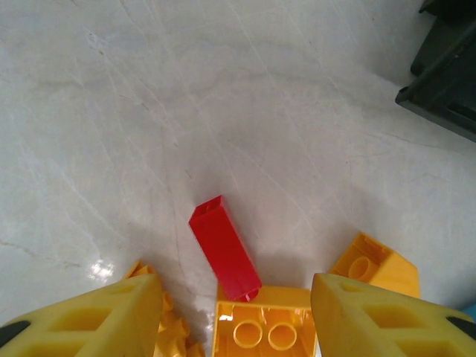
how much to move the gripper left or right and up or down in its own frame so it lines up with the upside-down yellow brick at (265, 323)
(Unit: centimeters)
right: 1.4 cm, then down: 4.6 cm
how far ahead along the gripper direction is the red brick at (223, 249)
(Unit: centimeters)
approximately 2.6 cm
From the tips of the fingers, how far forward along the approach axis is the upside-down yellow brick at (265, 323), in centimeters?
approximately 2.3 cm
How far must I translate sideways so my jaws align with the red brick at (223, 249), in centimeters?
left: 0.5 cm
